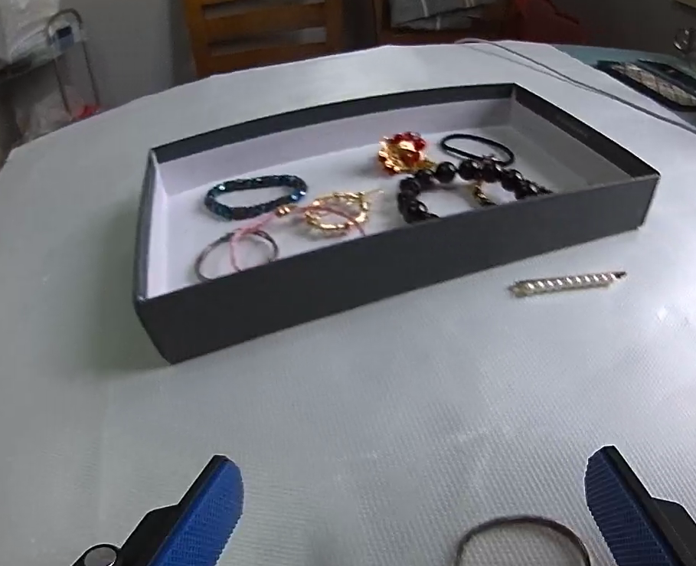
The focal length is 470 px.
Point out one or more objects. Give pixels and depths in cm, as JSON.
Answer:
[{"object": "white tabletop", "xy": [340, 408], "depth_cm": 18.5}]

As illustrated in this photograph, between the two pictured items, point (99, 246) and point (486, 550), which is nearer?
point (486, 550)

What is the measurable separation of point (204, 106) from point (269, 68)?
5.26 inches

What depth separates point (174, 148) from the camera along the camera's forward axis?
307 mm

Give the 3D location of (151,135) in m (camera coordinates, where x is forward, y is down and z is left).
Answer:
(0.434, -0.151, 0.202)

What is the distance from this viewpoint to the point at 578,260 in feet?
0.791

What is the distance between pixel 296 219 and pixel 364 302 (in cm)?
8.4

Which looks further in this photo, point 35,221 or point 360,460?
point 35,221

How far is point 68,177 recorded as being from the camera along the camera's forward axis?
1.298 feet

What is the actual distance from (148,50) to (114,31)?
11.7 centimetres

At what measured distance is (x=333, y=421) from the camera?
0.180 metres

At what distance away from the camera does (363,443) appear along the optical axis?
0.172 meters

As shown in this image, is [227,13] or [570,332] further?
[227,13]

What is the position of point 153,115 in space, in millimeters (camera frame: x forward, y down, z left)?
(482, -192, 224)

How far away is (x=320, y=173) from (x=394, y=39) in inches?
38.36

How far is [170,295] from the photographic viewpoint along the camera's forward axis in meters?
0.183

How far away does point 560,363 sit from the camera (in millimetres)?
190

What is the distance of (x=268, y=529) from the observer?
0.149 m
